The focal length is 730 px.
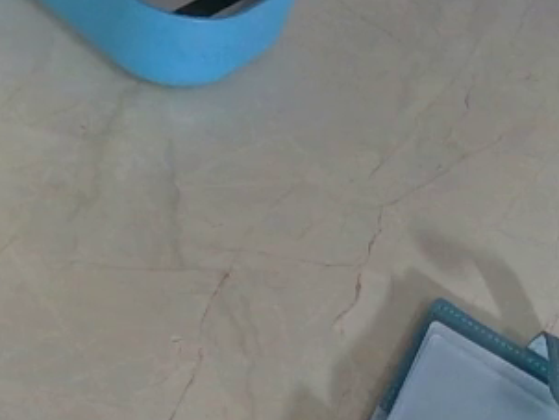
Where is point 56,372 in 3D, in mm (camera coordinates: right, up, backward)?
(-75, -54, -235)

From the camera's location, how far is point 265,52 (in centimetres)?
36.2

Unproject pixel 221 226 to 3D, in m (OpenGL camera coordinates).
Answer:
(-0.024, -0.007, -0.291)

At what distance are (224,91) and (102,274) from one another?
0.378 feet

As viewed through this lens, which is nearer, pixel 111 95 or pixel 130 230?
pixel 130 230

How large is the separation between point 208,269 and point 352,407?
75 mm

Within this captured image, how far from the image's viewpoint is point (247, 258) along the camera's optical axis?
0.286m

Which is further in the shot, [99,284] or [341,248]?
[341,248]

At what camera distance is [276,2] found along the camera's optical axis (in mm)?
328

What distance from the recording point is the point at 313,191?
1.038 feet

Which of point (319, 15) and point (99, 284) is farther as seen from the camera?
point (319, 15)

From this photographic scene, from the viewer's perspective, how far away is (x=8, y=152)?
11.17 inches

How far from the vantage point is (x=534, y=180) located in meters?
0.361

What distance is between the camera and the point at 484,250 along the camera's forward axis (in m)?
0.324

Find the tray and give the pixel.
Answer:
(198, 15)

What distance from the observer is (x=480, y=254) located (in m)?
0.322

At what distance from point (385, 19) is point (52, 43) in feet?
0.589

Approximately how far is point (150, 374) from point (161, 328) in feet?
0.062
